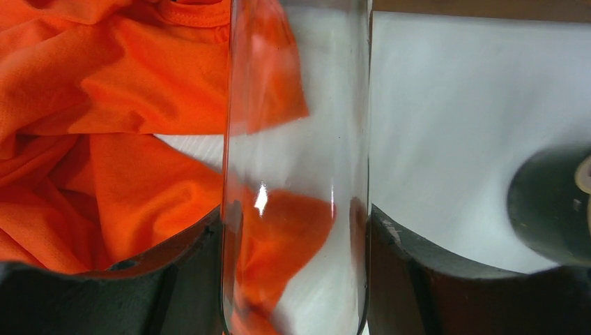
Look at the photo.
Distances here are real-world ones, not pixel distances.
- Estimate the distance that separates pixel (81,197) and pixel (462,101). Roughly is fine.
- 27 centimetres.
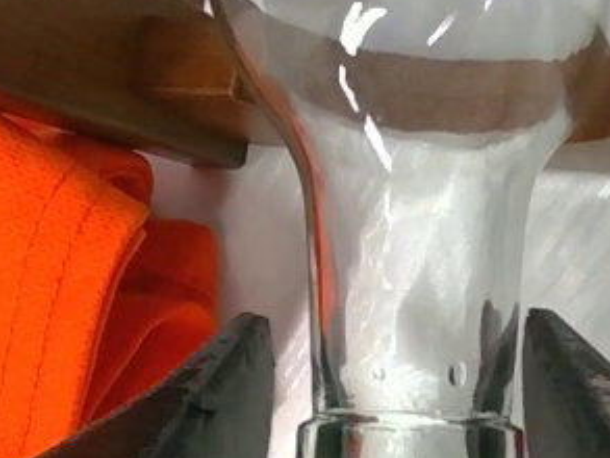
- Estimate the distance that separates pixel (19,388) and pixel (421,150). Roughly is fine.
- 8 centimetres.
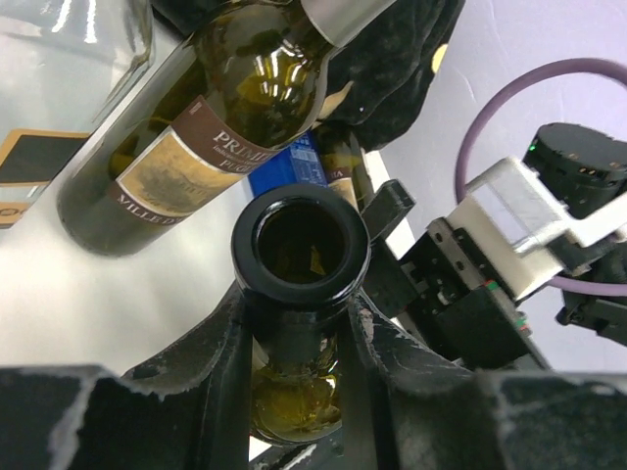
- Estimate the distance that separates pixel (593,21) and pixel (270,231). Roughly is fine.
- 73 centimetres.
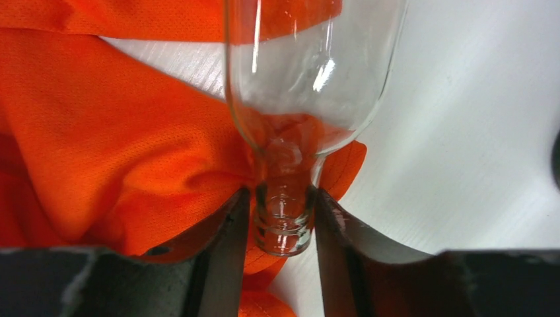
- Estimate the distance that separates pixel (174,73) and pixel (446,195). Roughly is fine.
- 16 centimetres.
